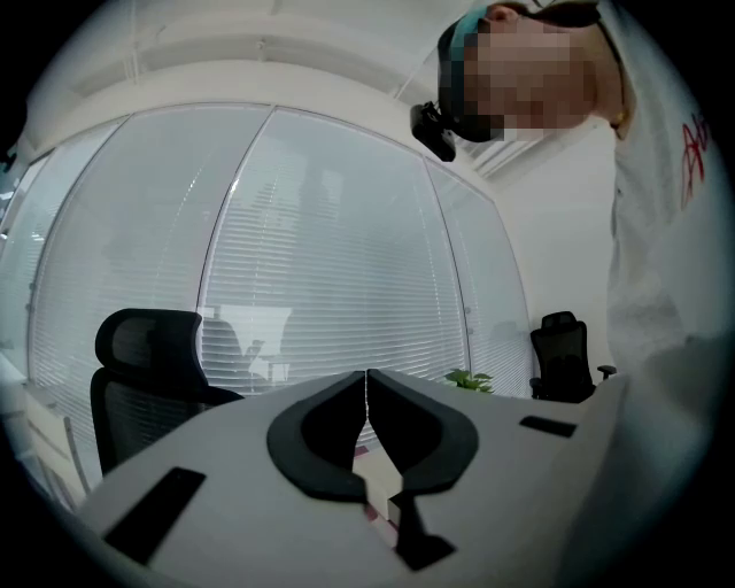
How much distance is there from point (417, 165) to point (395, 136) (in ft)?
1.052

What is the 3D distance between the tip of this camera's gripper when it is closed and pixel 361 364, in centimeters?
49.1

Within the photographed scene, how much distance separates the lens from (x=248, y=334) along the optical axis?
436mm

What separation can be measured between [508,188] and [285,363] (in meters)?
2.646

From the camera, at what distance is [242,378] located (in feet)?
1.307

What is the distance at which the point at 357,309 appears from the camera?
60.4cm

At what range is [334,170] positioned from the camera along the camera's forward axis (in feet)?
2.343

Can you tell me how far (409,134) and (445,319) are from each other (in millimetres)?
1511

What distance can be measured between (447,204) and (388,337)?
98.2cm

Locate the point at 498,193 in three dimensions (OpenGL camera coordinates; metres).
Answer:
(1.618, 1.205, -1.655)

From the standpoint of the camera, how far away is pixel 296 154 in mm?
644

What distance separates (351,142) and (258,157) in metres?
0.542

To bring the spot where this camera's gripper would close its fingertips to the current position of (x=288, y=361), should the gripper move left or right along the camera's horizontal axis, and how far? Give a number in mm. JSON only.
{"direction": "left", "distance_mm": 239}

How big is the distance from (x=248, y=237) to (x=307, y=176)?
1.228ft

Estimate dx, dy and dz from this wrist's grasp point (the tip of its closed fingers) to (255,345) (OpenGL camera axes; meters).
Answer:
(-0.329, -0.101, -0.329)

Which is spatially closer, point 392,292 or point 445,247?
point 392,292

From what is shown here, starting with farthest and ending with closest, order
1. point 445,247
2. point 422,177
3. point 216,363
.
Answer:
1. point 422,177
2. point 445,247
3. point 216,363

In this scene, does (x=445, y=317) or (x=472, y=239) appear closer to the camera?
(x=445, y=317)

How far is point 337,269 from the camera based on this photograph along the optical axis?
605 mm

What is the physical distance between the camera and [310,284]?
21.78 inches

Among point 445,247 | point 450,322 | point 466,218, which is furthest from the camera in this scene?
point 466,218

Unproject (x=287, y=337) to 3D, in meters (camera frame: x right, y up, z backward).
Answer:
(-0.238, -0.137, -0.485)

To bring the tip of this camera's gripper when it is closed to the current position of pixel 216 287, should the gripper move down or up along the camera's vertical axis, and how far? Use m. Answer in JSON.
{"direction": "up", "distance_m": 0.065}

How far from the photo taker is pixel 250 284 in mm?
469

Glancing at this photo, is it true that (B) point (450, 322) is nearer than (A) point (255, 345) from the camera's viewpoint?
No

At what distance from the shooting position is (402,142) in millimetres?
1038

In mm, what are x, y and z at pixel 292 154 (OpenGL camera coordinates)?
(-340, 627, -633)
